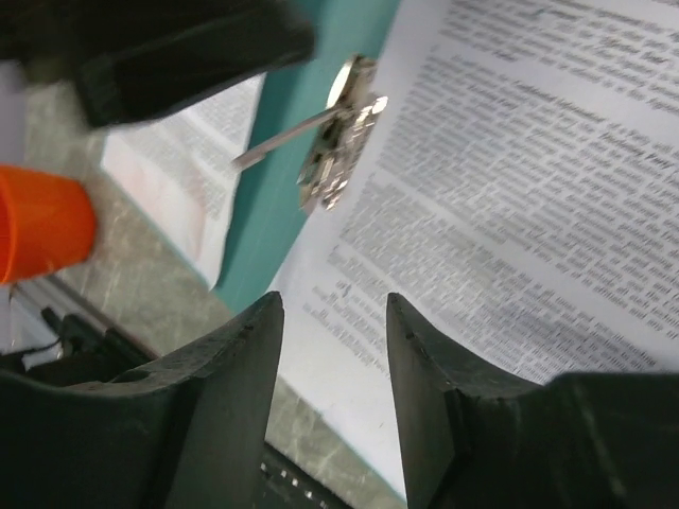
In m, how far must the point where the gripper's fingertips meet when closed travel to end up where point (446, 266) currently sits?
0.082

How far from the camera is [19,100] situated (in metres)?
0.530

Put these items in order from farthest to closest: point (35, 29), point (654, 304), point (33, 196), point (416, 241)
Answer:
point (33, 196) > point (416, 241) > point (654, 304) > point (35, 29)

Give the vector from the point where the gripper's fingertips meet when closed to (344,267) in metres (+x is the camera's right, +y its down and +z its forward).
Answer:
(0.003, -0.009, 0.098)

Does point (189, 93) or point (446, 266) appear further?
point (446, 266)

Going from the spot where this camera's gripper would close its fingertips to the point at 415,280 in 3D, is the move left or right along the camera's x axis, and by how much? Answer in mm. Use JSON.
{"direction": "right", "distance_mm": 41}

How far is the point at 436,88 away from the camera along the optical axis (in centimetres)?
20.5

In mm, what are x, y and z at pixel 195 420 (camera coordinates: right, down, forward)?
(-25, 27, 68)

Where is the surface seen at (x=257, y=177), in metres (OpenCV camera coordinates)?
(-0.063, -0.051, 0.287)

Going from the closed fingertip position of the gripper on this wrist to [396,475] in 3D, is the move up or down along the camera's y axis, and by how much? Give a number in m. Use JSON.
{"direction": "down", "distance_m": 0.113}

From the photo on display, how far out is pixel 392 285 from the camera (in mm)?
229

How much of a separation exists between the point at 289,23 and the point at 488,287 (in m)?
0.141

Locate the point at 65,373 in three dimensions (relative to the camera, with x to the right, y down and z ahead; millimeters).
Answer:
(-269, 116, 392)

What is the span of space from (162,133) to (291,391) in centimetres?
23.6

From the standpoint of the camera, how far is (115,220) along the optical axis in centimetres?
41.1

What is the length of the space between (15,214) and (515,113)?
0.418 metres

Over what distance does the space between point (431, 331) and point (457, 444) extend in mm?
52

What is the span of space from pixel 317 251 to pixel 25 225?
0.301m

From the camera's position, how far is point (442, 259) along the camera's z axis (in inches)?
8.27

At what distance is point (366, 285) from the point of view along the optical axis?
23.9 cm

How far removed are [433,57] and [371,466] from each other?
0.234 metres

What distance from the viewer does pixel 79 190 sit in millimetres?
438

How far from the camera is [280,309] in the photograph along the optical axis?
144 millimetres

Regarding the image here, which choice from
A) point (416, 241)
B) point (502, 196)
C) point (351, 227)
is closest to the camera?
point (502, 196)

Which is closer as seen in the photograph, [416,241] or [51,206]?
[416,241]

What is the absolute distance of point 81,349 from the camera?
45.1 cm
